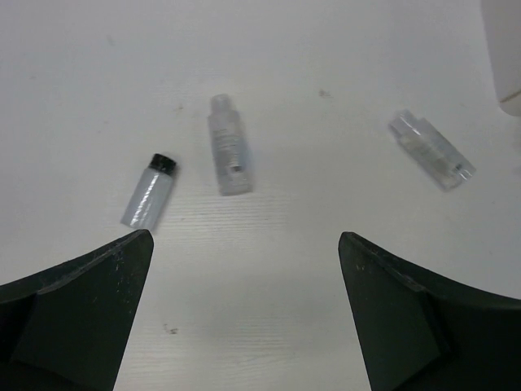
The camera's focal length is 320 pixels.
From the gripper camera's point of view, where exactly is the small vial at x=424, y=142? Please answer with x, y, z in centimetres using the axes x right, y up, z forward.
[20.8, 7.2, 39.4]
